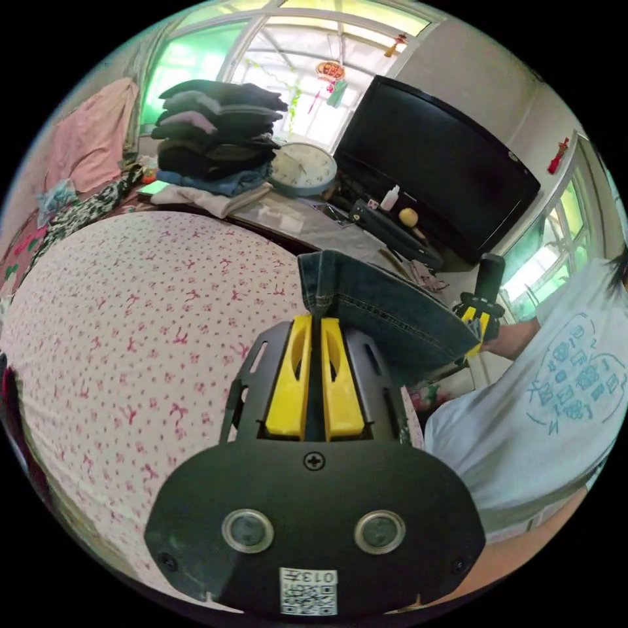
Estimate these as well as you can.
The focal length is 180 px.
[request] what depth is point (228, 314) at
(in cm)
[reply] About 32.6 centimeters from the camera.
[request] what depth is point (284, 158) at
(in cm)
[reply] Approximately 69.1 centimeters.
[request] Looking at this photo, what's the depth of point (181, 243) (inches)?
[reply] About 14.5 inches.
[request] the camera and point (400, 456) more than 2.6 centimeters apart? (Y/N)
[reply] Y
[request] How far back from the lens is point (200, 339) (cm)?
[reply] I'd say 28.0 centimeters.
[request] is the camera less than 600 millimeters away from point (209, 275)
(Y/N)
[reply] Y
